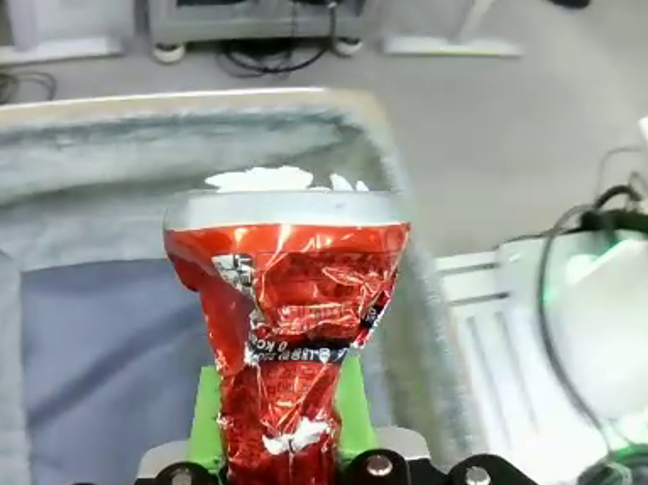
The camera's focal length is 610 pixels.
1. Please identify which of the red can seen at 293,320 and the spot at 527,129 is nearest the camera. Reply in plain English.
Looks like the red can seen at 293,320.
2. If you stretched a string from the red can seen at 293,320 straight to the spot at 293,103, how long would it be? Reply in plain English.
Best guess: 21.9 cm.
3. please estimate depth for the spot at 153,26
Reply in plain English.
Estimated at 140.7 cm.
4. What's the depth of the spot at 322,56 in this frame? Reply in plain English.
I'd estimate 163.7 cm.
